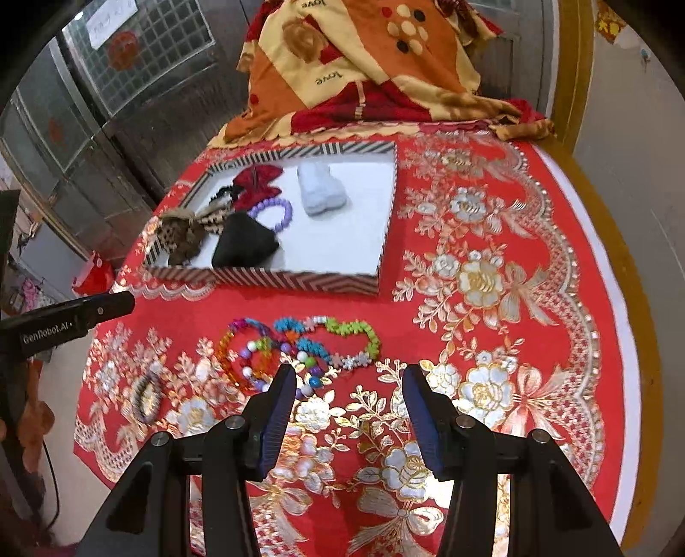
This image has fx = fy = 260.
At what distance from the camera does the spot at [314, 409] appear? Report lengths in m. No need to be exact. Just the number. 0.21
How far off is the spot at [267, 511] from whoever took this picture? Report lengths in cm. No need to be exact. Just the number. 17
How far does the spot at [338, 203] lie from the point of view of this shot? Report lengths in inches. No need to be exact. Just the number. 12
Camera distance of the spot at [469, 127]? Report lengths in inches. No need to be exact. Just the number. 14
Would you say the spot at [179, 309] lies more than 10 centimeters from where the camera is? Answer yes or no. Yes
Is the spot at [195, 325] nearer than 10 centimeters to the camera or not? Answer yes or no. No
